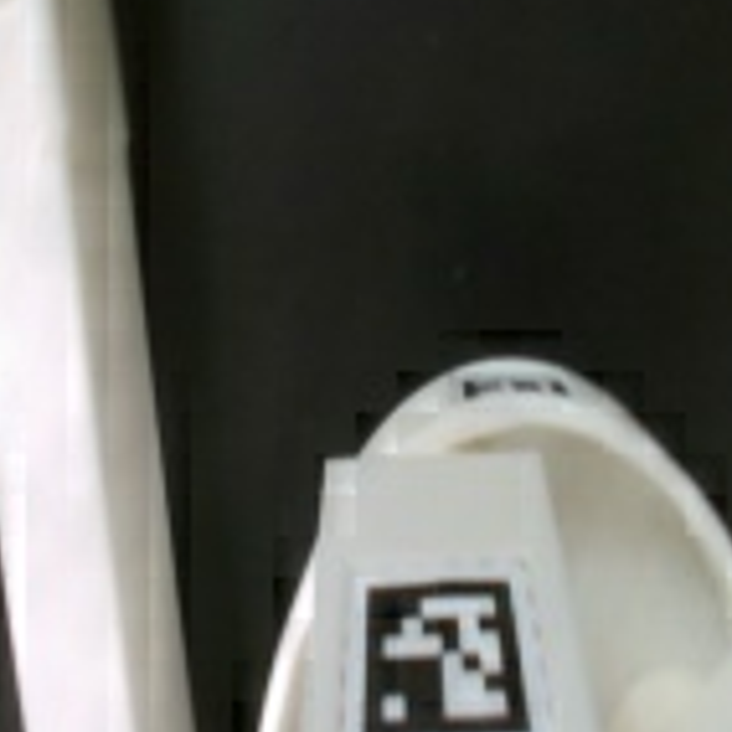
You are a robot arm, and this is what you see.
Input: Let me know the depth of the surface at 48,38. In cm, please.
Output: 15 cm
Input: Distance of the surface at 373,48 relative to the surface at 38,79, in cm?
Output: 6 cm
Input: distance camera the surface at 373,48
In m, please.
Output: 0.17 m
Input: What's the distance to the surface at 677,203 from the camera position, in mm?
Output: 170 mm
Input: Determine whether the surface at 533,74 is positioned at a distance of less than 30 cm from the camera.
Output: yes
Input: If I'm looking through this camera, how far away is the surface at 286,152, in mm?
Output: 176 mm
